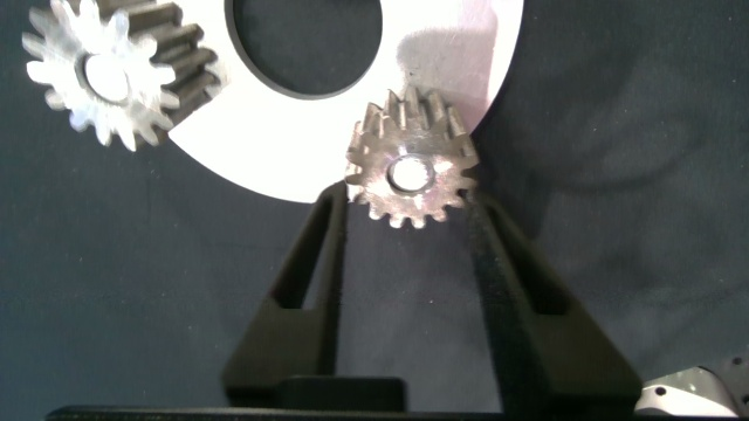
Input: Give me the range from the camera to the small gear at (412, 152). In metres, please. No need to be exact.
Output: Roughly 0.12 m from the viewpoint.
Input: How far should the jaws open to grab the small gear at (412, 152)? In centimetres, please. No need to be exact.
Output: Close to 4 cm.
